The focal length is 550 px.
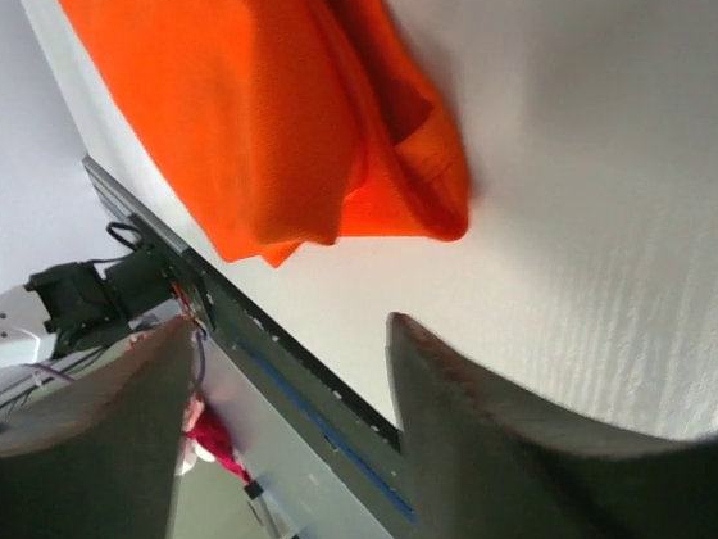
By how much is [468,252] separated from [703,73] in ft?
0.288

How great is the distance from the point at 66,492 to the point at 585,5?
0.409 ft

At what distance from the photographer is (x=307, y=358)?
38.2cm

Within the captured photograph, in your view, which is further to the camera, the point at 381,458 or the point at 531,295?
the point at 381,458

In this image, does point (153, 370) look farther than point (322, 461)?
No

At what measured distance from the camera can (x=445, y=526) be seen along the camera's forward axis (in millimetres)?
87

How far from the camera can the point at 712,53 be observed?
0.104 metres

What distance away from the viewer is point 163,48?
214 millimetres

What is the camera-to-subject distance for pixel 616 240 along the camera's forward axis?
0.140 metres

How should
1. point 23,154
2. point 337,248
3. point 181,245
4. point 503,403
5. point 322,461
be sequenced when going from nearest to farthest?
point 503,403 → point 337,248 → point 322,461 → point 181,245 → point 23,154

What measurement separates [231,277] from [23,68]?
19.62 inches

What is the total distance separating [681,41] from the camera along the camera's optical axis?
0.107 meters

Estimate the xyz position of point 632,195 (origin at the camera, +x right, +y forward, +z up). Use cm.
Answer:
(6.0, 13.0, 1.7)

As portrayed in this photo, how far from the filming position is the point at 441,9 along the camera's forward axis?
0.473 ft

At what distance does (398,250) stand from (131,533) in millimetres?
157

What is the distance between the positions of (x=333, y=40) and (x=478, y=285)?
9.1cm

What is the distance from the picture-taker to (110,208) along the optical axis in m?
0.750

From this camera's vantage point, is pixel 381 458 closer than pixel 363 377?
No

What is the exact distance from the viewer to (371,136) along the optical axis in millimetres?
161

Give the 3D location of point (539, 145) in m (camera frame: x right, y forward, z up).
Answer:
(0.044, 0.143, 0.031)

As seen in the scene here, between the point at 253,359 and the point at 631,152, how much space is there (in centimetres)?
41.5

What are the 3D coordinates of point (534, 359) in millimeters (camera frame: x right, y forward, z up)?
(56, 187, -29)

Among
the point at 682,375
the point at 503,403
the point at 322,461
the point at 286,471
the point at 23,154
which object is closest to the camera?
the point at 503,403
